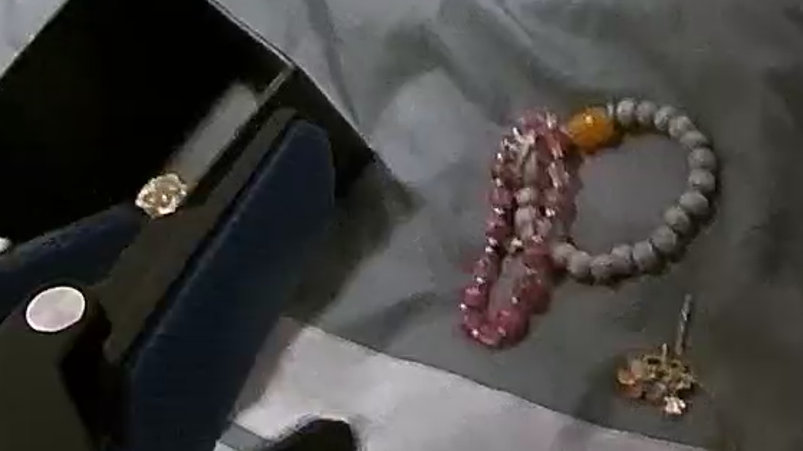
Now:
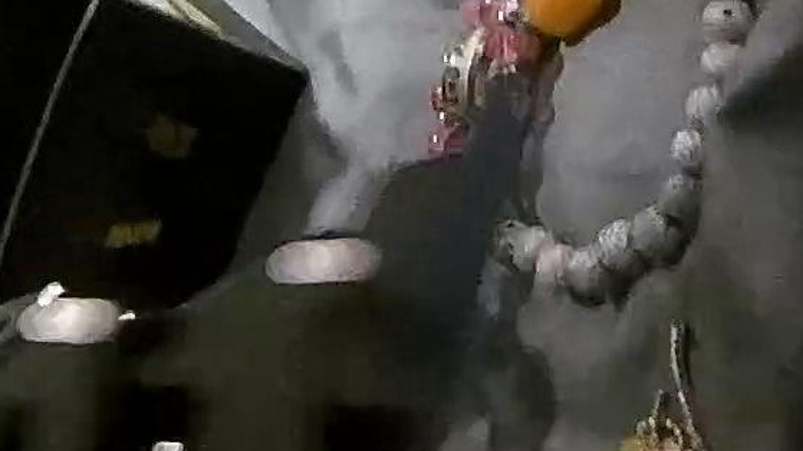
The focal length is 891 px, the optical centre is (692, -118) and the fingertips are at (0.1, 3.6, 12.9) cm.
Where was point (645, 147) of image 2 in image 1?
[642, 213]
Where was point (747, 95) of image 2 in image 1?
[714, 197]
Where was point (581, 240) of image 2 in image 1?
[597, 252]
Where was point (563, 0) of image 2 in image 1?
[591, 131]
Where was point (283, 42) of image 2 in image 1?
[356, 127]
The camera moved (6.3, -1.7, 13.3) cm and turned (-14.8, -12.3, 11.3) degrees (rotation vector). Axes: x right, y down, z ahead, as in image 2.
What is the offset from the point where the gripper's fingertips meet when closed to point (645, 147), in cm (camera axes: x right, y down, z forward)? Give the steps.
Match in image 1: (642, 213)
Lens distortion: large, but it has little effect on this depth
Corrected for the turn = (642, 213) rotated by (14.8, 12.3, -11.3) degrees = (873, -42)
Disparity in x = 873 - 645 = 228 px
Pixels from centre = 873 - 692 = 181 px
Depth = (focal length * move right - pixels from centre * move ahead) / disparity = (891 * 6.3 - 181 * 13.3) / 228 = (5613.3 - 2407.3) / 228 = 3206 / 228 = 14.1 cm
Right of the camera ≈ -0.8 cm
Down from the camera ≈ 4.3 cm
Offset = (right, down, depth) - fingertips = (-0.8, 4.3, 14.1) - (0.1, 3.6, 12.9) = (-0.9, 0.7, 1.2) cm
Between the fingers? maybe
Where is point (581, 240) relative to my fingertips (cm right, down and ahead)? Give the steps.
Match in image 1: (597, 252)
Lens distortion: large, but it has little effect on this depth
Corrected for the turn = (597, 252) rotated by (14.8, 12.3, -11.3) degrees = (837, -2)
Disparity in x = 837 - 581 = 256 px
Pixels from centre = 837 - 692 = 145 px
Depth = (focal length * move right - pixels from centre * move ahead) / disparity = (891 * 6.3 - 145 * 13.3) / 256 = (5613.3 - 1928.5) / 256 = 3684.8 / 256 = 14.4 cm
Right of the camera ≈ -1.9 cm
Down from the camera ≈ 6.2 cm
Offset = (right, down, depth) - fingertips = (-1.9, 6.2, 14.4) - (0.1, 3.6, 12.9) = (-2.0, 2.6, 1.5) cm
Between the fingers? no
